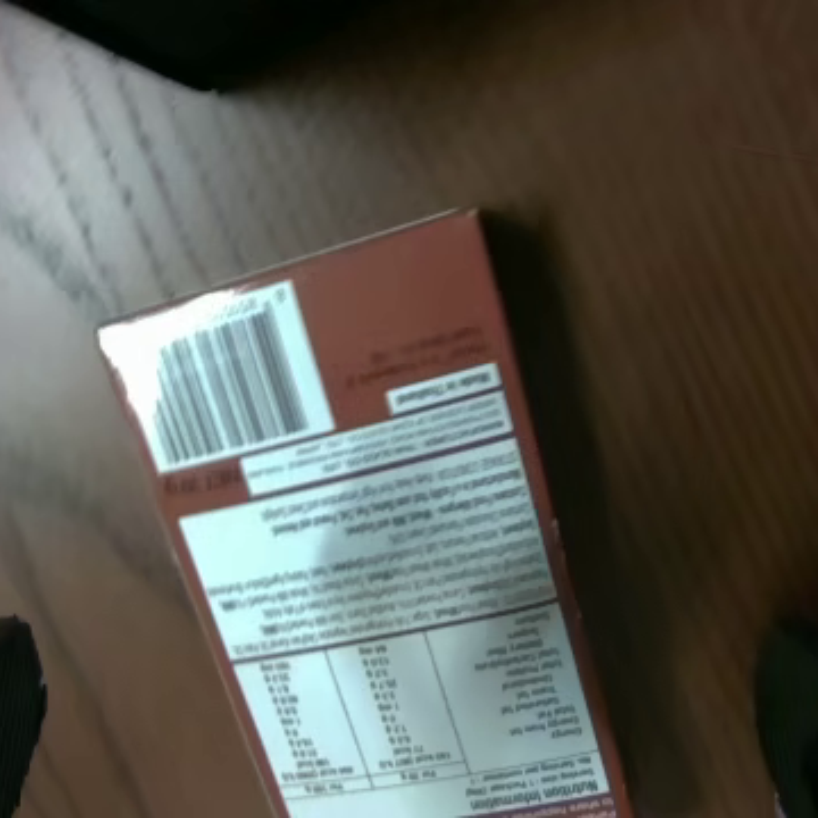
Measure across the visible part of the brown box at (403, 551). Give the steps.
Real size ≈ 7.6 cm
Edge pixels: (196, 606), (552, 512)
Size in the image = sqrt((552 - 196)^2 + (606 - 512)^2) = 368 px
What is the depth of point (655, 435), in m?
0.156
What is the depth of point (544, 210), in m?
0.148
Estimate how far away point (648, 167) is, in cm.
14.4
